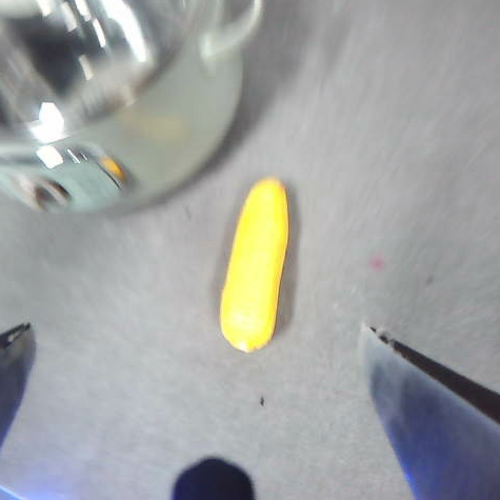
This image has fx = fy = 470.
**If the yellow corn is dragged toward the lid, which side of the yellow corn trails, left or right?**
right

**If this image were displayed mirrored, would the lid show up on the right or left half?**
right

